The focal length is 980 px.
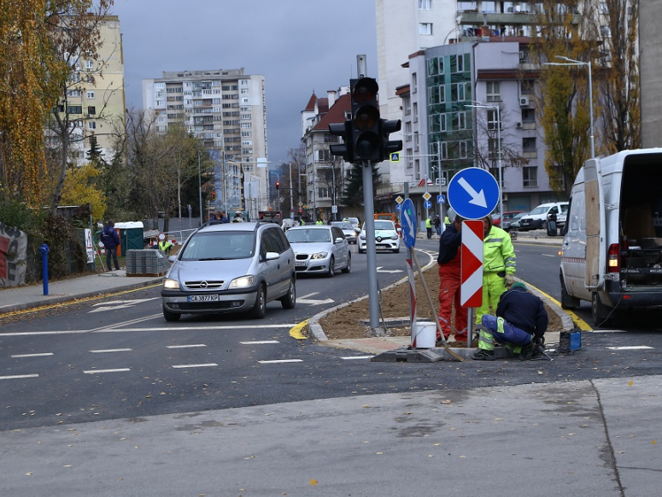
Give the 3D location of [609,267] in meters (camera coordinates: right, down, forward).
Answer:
(3.94, 0.27, 13.74)

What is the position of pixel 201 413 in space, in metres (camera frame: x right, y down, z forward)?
(-1.17, 1.49, 8.83)

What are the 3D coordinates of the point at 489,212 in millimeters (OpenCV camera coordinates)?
(1933, -436, 11849)

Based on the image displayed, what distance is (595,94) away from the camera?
185 feet

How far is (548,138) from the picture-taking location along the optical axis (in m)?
59.5

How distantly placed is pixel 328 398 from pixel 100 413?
2127mm

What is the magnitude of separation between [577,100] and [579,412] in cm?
5232

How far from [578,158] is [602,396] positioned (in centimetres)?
5154

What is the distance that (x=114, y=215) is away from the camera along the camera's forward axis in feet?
208

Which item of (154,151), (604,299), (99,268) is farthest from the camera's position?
(154,151)

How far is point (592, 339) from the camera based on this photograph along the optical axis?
1344cm

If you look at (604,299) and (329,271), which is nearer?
(604,299)

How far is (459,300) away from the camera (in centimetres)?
1322

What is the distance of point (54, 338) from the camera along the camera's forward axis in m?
15.8

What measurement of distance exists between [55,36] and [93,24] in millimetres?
1286

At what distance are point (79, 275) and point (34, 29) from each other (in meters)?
10.7

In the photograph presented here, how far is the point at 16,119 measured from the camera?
24.7 meters

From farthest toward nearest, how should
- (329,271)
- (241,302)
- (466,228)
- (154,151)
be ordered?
(154,151), (329,271), (241,302), (466,228)

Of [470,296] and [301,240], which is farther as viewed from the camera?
[301,240]

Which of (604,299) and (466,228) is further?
(604,299)

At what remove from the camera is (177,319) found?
1805 centimetres

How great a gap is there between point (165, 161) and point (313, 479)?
6811cm

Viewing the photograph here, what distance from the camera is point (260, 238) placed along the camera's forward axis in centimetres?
1882
